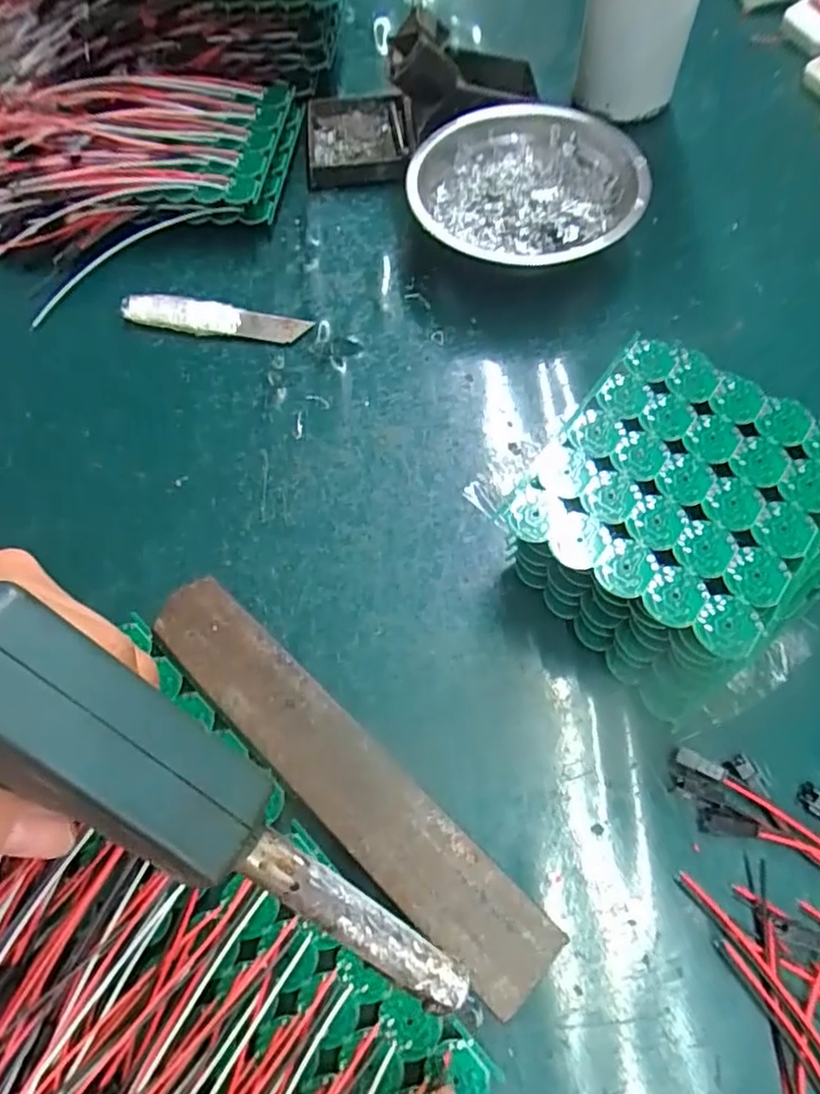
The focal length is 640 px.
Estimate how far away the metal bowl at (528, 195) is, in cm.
35.9
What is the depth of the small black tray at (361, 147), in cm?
40.3
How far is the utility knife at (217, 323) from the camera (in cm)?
35.9
